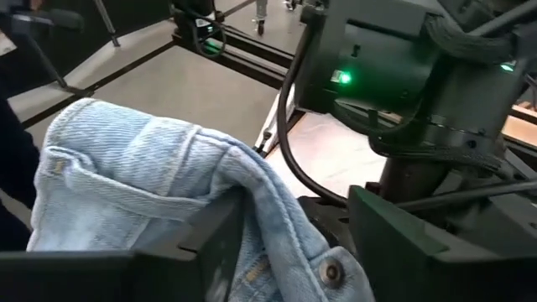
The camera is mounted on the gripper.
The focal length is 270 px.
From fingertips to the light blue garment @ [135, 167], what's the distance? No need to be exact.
0.06 m
